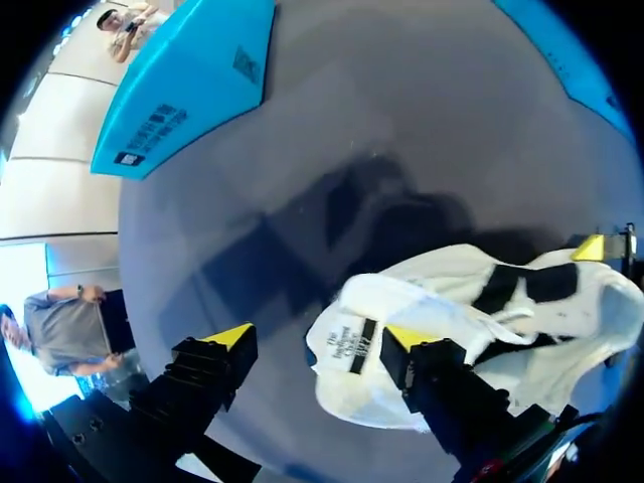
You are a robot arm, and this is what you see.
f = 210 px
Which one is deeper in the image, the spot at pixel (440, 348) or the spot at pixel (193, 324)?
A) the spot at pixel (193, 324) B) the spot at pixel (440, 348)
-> A)
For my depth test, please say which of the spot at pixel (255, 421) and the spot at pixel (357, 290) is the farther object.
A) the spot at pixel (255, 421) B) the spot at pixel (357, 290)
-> A)
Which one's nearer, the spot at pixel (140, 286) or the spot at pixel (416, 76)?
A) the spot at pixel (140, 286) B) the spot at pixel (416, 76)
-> B)
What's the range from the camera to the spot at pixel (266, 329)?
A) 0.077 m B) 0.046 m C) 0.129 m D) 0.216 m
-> D)
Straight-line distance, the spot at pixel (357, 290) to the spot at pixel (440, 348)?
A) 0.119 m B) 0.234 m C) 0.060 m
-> C)
